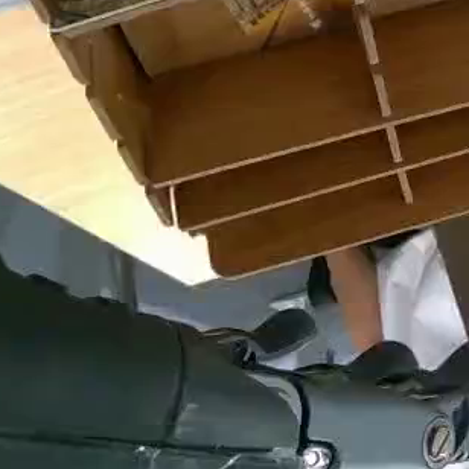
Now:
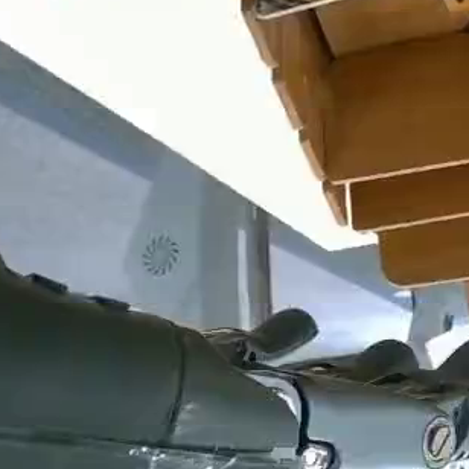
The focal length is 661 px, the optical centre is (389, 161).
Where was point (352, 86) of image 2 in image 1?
[166, 101]
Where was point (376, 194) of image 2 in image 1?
[197, 193]
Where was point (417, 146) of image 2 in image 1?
[226, 148]
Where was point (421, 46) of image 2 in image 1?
[225, 64]
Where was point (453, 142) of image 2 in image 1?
[255, 141]
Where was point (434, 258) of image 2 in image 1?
[257, 249]
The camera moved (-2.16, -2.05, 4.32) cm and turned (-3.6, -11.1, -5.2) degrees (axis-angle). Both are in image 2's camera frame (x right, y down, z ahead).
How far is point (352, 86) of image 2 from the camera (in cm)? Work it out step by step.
In image 1: (166, 101)
Lens distortion: small
Without the rotation = (166, 101) rotated by (3.6, 11.1, 5.2) degrees = (308, 49)
Parallax in x = 308 − 352 = -44 px
Pixels from centre = 308 − 389 = -81 px
Depth = (focal length × move right − pixels from centre × move ahead) / parallax = (661 × (-2.16) − (-81) × 4.32) / (-44) = (-1427.76 − (-349.92)) / (-44) = -1077.84 / (-44) = 24.5 cm
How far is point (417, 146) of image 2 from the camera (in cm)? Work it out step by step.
In image 1: (226, 148)
Lens distortion: small
Without the rotation = (226, 148) rotated by (3.6, 11.1, 5.2) degrees = (360, 99)
Parallax in x = 360 − 417 = -57 px
Pixels from centre = 360 − 389 = -29 px
Depth = (focal length × move right − pixels from centre × move ahead) / parallax = (661 × (-2.16) − (-29) × 4.32) / (-57) = (-1427.76 − (-125.28)) / (-57) = -1302.48 / (-57) = 22.9 cm
